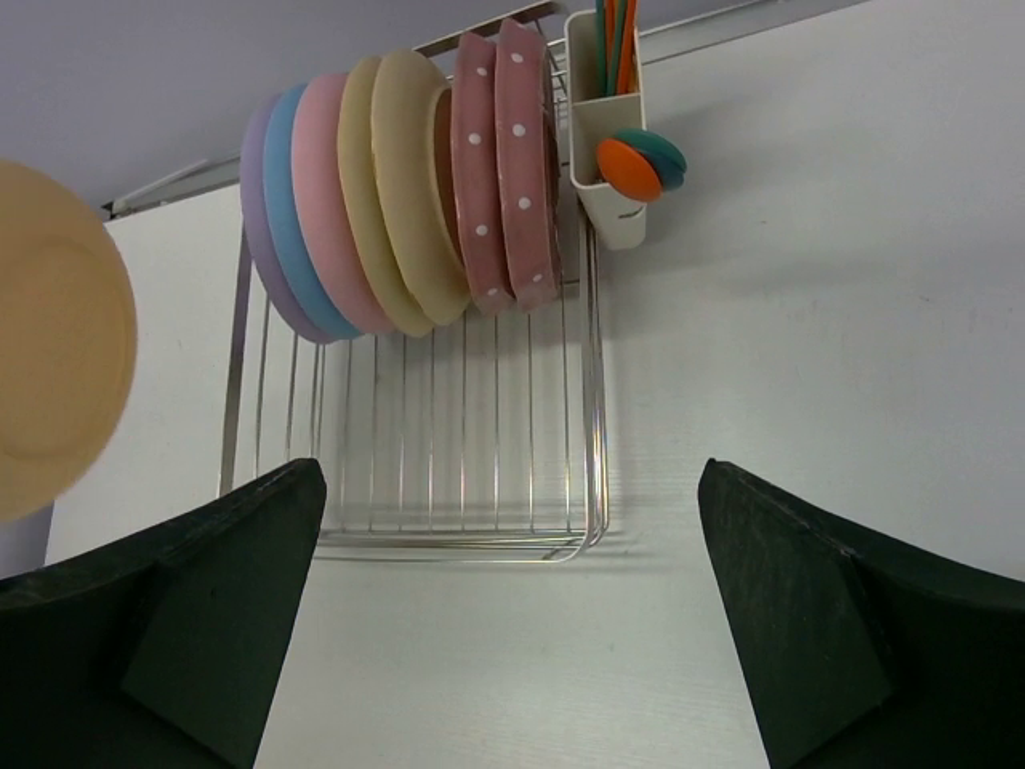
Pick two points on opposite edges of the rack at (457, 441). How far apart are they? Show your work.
Actual size ≈ 30.5 cm
Edges: (228, 385), (603, 370)
Size in pixels = √((603 − 228)² + (385 − 370)²) = 375 px
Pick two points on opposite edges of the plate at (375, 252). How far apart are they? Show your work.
Actual size ≈ 17.0 cm
Edges: (350, 71), (401, 330)
Size in pixels = √((401 − 350)² + (330 − 71)²) = 264 px
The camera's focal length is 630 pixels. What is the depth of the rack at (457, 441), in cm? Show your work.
Depth = focal length × actual size / size in pixels = 630 × 30.5 / 375 = 51.2 cm
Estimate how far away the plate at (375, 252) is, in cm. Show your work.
Depth = focal length × actual size / size in pixels = 630 × 17.0 / 264 = 40.6 cm
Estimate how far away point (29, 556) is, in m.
0.753
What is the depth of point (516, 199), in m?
0.360
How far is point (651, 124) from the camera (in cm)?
52.4
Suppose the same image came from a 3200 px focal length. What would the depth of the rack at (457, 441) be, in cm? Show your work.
Depth = focal length × actual size / size in pixels = 3200 × 30.5 / 375 = 260.3 cm
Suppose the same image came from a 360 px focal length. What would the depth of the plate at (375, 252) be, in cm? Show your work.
Depth = focal length × actual size / size in pixels = 360 × 17.0 / 264 = 23.2 cm
